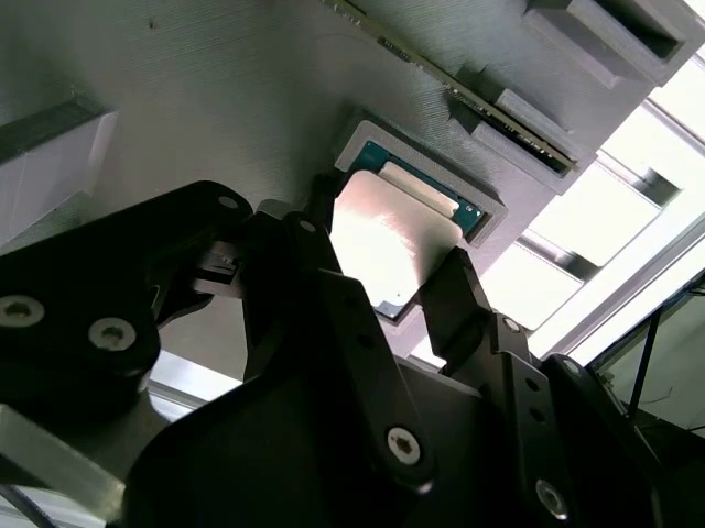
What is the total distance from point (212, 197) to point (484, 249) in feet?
0.33

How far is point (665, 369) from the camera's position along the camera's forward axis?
3.815 ft

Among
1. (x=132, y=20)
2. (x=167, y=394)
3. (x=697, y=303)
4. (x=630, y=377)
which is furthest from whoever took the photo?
(x=630, y=377)

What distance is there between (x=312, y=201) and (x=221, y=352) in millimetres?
91

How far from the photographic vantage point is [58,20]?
0.12m

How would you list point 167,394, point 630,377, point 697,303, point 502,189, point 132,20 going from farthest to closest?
point 630,377
point 697,303
point 167,394
point 502,189
point 132,20

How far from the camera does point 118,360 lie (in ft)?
0.20

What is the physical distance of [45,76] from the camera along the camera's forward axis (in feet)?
0.44

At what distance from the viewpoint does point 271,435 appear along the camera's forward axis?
0.213ft

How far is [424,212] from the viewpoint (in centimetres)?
14.4

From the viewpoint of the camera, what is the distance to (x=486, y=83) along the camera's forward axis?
13.1 cm

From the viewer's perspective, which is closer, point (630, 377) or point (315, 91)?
point (315, 91)

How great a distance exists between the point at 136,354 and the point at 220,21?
10.3 centimetres

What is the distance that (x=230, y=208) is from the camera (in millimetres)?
108

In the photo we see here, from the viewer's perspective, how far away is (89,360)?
0.06 m

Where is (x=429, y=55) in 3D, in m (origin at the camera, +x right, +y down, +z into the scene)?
(0.023, -0.061, 0.129)

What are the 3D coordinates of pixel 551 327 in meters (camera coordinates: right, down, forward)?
(0.089, 0.030, 0.193)

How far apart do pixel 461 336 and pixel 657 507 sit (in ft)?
0.20

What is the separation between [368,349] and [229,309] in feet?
0.37

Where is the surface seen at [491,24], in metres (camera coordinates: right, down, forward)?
(0.041, -0.068, 0.125)

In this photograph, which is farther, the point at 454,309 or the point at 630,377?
the point at 630,377

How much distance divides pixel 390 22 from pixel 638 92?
0.263 ft

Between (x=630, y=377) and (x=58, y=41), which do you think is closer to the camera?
(x=58, y=41)
